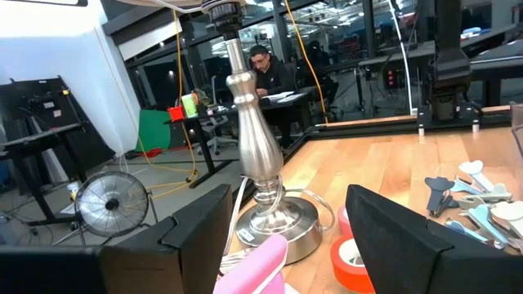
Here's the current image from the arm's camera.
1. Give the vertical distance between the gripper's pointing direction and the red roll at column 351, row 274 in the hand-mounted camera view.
155 mm down.
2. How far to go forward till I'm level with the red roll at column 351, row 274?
Around 111 mm.
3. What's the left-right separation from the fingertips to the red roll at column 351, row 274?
79 mm right.
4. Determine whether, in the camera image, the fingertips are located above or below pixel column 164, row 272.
Above.
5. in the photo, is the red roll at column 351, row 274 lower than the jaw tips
Yes.
